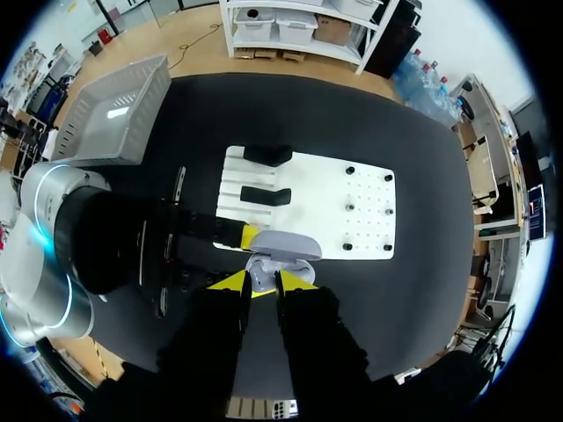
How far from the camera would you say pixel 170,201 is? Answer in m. Roughly 0.130 meters
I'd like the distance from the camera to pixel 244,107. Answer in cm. Roughly 29.8 centimeters
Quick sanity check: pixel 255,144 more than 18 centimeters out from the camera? Yes
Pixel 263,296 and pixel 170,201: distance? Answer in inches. Roughly 7.8 inches
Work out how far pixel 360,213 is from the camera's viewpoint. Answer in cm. Roughly 27.0 centimeters
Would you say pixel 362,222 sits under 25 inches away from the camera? Yes
